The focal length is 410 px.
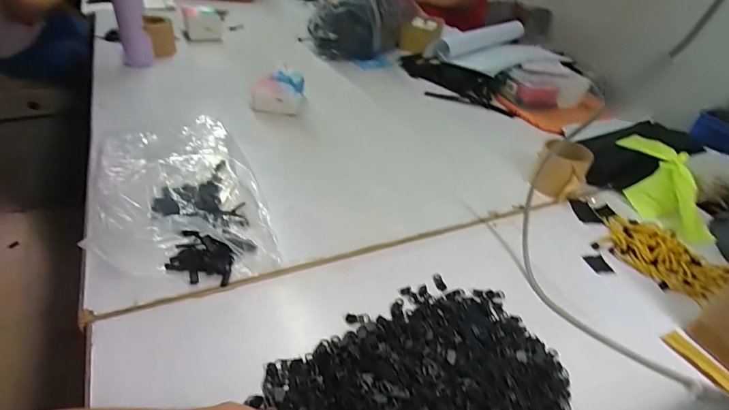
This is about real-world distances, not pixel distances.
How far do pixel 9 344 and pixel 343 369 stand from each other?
1.223m

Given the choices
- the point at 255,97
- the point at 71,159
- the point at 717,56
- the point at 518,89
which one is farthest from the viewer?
the point at 717,56

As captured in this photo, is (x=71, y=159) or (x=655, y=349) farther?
(x=71, y=159)

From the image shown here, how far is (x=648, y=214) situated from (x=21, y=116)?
1.835m

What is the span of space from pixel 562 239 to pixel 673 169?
11.98 inches

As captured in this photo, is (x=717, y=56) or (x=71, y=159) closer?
(x=71, y=159)

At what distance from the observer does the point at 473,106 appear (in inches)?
41.67

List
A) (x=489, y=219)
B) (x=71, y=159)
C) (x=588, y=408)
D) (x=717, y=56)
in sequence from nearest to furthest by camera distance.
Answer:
(x=588, y=408) < (x=489, y=219) < (x=71, y=159) < (x=717, y=56)

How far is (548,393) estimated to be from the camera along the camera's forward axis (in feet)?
1.406

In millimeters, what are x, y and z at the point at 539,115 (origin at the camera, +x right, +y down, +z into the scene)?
(419, -214, 989)

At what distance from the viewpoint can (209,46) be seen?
3.609 feet

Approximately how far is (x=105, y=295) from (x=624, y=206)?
2.644ft

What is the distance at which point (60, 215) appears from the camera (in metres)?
1.495

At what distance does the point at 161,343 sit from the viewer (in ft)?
1.401

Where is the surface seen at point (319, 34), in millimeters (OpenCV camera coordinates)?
(-121, -461, 1118)

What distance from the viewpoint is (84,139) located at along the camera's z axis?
1.413m

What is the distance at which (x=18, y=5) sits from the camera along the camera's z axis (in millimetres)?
1188

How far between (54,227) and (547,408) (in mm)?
1682

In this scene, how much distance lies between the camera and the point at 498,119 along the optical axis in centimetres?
104.6

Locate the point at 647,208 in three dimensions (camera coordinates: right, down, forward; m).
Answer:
(0.498, 0.005, 0.728)

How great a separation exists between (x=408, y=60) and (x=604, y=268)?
0.814 meters

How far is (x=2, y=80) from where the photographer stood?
4.430 ft

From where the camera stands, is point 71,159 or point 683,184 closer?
point 683,184
